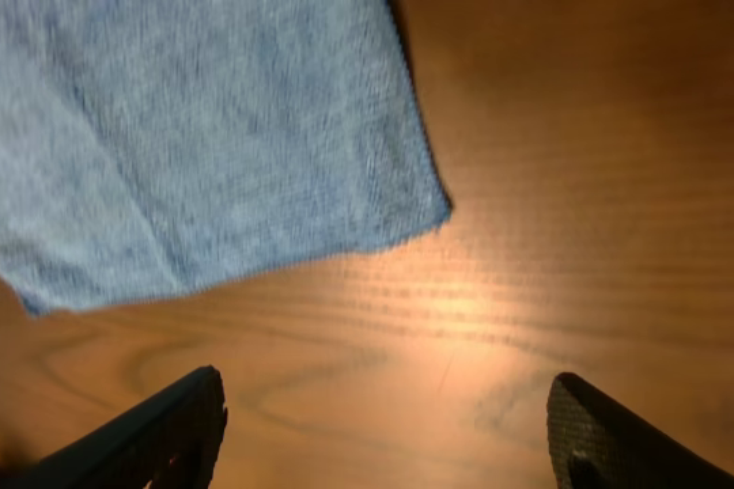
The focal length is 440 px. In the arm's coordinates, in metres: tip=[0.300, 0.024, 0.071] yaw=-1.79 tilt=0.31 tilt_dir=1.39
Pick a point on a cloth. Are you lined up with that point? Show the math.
Cloth: at (189, 143)
Spot straight below the gripper: (452, 246)
Error right in the picture ≈ -0.115 m
Error up in the picture ≈ 0.030 m
Picture right, in the arm's axes = (cos(yaw), sin(yaw)) = (cos(-1.79), sin(-1.79)) = (-0.217, -0.976)
Picture up, in the arm's axes = (-sin(yaw), cos(yaw)) = (0.976, -0.217)
Move = error right × picture right + error up × picture up = -0.115 × (-0.217, -0.976) + 0.030 × (0.976, -0.217) = (0.054, 0.106) m
Target = tip + move = (0.300, 0.024) + (0.054, 0.106) = (0.354, 0.130) m
Distance to move = √(0.054² + 0.106²) = 0.119 m
Lined up (within 0.02 m)? 0.119 ≥ 0.02, so no
